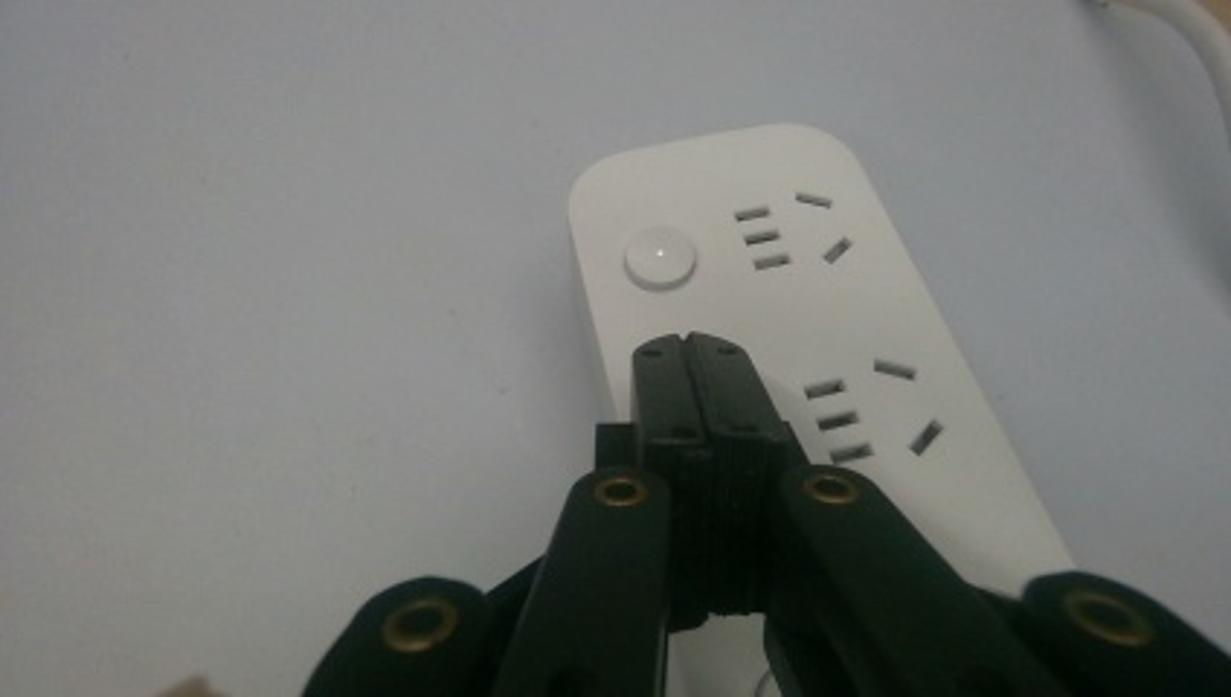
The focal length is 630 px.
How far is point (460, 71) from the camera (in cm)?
21.0
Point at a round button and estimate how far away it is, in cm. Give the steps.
Pixel: (660, 254)
Opposite edges: (625, 258), (695, 258)
Size in pixels = 695 - 625 = 70 px
Real size ≈ 1.5 cm
Depth = focal length · real size / size in pixels = 630 · 1.5 / 70 = 13.5 cm
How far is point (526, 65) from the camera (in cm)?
21.1
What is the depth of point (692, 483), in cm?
7.5
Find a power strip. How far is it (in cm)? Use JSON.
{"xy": [735, 245], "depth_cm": 14.2}
